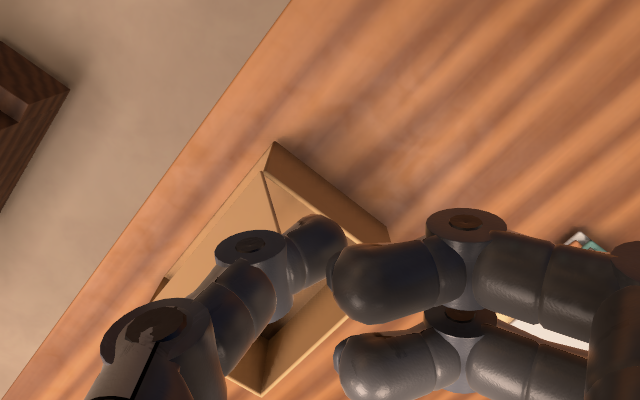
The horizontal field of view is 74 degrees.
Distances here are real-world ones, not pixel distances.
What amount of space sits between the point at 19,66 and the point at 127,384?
1179 mm

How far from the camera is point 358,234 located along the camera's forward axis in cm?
32.6

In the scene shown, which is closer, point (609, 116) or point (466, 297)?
point (466, 297)

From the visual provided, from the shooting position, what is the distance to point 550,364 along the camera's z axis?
0.272ft

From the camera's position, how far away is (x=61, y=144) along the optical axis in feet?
3.841

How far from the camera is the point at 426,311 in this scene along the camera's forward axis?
0.327ft

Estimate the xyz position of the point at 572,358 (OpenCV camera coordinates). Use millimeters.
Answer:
(49, 30, 82)

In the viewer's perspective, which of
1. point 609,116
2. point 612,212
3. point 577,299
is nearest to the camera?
point 577,299

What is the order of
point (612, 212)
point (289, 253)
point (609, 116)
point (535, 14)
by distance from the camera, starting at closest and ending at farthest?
point (289, 253), point (535, 14), point (609, 116), point (612, 212)

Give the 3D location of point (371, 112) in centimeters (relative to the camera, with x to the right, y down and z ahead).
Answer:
(4.2, -7.1, 34.8)

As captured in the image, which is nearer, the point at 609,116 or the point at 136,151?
the point at 609,116

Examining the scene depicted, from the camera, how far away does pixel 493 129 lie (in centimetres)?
35.4

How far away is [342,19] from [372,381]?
0.946ft

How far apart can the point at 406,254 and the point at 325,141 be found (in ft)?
0.930

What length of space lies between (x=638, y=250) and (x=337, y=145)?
295 millimetres

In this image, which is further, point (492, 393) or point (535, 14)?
point (535, 14)

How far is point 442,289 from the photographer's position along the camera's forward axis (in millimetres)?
82

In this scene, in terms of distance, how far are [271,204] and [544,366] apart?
19.7 cm

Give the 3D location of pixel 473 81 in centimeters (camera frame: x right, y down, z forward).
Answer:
(12.1, -9.3, 33.8)

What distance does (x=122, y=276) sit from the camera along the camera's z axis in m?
0.416

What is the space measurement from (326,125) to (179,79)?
86.6 centimetres

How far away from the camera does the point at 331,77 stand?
0.337 m

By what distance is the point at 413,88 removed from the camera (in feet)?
1.116
